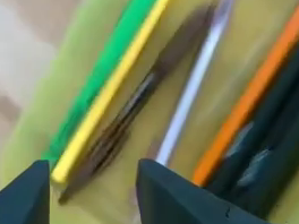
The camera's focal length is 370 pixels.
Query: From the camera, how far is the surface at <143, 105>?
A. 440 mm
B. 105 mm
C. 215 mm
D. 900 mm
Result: C
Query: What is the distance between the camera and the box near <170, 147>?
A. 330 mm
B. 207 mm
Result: B
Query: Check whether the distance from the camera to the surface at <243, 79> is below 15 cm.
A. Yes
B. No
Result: B
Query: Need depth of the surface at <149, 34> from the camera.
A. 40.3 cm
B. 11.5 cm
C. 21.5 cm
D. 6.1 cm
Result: C
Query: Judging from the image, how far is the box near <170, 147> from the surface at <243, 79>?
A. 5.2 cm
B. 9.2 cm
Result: A
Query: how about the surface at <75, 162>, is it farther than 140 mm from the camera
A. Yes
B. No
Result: A
